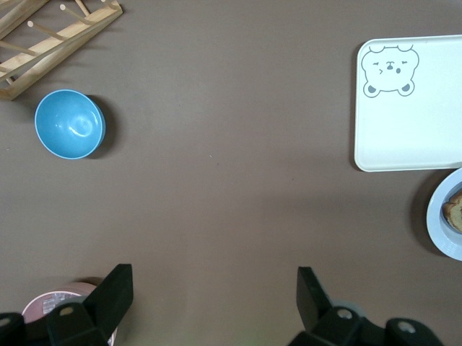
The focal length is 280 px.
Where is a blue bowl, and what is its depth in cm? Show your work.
Location: (69, 120)
Edges: (45, 147), (92, 101)
Span in the image = sqrt((92 - 45)^2 + (147 - 101)^2) = 66 px
Actual span: about 13.5 cm
Distance from the camera = focal length * actual span / span in the image = 280 * 13.5 / 66 = 57.3 cm
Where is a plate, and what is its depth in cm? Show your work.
Location: (408, 126)
Edges: (408, 37), (408, 169)
Span in the image = 169 - 37 = 132 px
Actual span: about 26.8 cm
Distance from the camera = focal length * actual span / span in the image = 280 * 26.8 / 132 = 56.8 cm
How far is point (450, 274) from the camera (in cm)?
63.9
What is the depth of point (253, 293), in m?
0.654
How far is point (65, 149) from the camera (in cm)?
57.5
